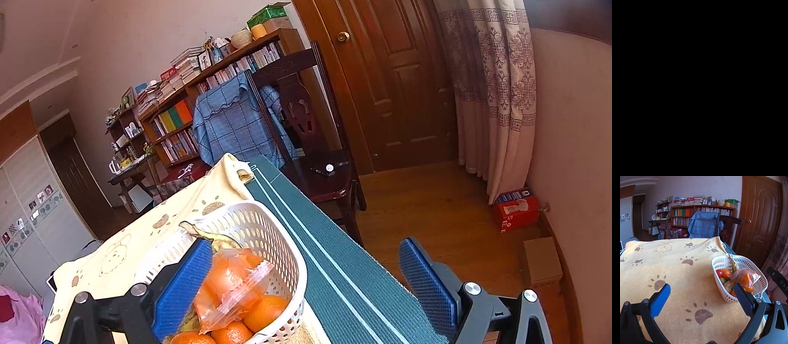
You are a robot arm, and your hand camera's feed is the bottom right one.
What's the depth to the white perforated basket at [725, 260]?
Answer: Around 27.3 centimeters.
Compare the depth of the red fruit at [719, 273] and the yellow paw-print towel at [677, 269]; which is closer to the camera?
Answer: The closer one is the red fruit.
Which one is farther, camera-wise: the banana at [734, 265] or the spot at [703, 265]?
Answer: It would be the spot at [703, 265].
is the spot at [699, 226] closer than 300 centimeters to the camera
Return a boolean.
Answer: True
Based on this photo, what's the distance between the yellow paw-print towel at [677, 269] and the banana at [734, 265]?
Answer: 21.0 centimeters or so.
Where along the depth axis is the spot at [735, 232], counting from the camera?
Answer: 140.2 centimeters, roughly.
